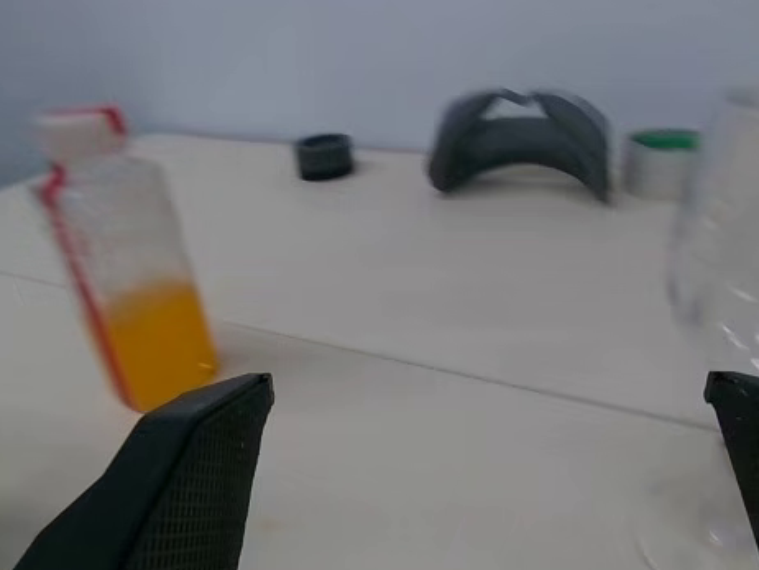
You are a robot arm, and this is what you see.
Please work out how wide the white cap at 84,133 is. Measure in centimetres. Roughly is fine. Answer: ~2 cm
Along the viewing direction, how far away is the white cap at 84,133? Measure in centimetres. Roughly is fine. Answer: ~30 cm
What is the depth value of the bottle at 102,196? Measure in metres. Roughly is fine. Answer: ~0.30 m
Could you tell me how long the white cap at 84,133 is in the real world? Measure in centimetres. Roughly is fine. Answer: ~4 cm
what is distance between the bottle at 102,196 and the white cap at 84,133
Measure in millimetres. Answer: ~29 mm
